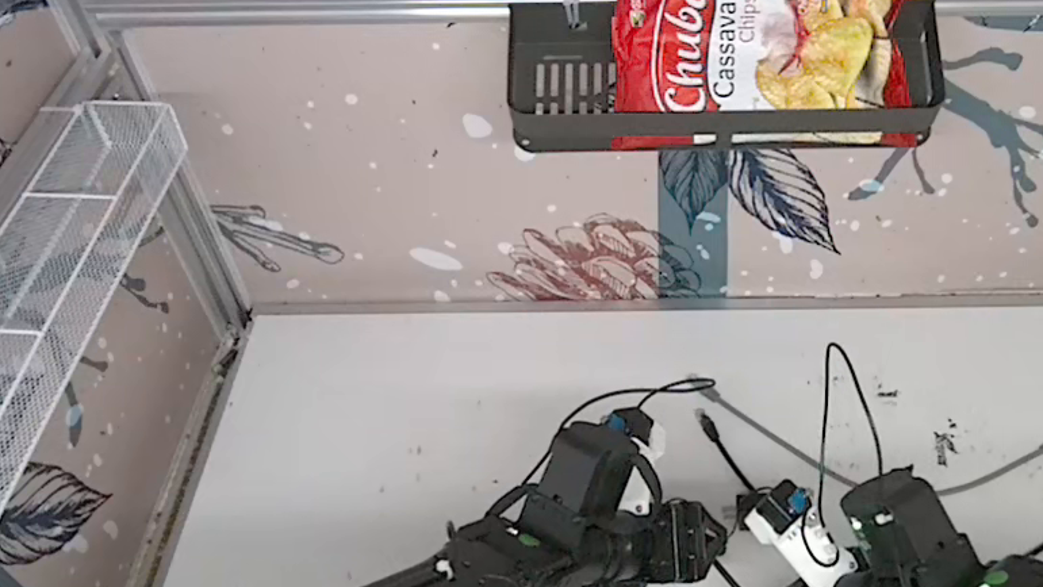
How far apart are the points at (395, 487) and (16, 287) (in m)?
0.403
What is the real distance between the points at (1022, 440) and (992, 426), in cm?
3.5
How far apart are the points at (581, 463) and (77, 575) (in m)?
0.584
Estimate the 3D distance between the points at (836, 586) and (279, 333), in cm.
82.7
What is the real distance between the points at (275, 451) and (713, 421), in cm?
49.6
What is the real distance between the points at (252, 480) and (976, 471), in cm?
79.7
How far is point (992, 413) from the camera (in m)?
1.125
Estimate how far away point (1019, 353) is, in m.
1.210
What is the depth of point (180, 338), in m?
1.182
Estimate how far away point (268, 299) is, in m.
1.287
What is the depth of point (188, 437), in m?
1.186
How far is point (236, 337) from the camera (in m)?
1.293
